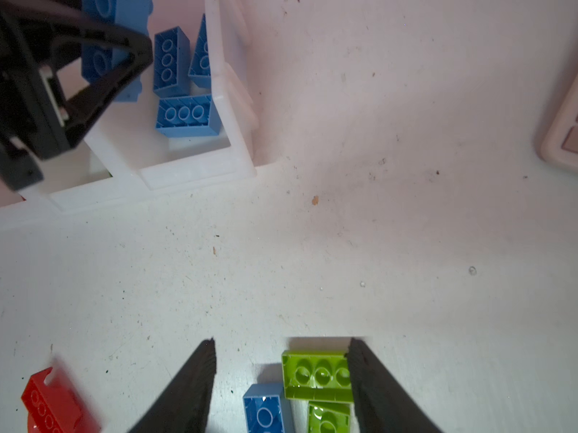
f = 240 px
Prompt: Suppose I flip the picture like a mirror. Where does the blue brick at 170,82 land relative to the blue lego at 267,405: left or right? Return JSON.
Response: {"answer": "right"}

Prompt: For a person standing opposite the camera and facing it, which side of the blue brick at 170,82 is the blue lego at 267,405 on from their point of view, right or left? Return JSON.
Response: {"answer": "left"}

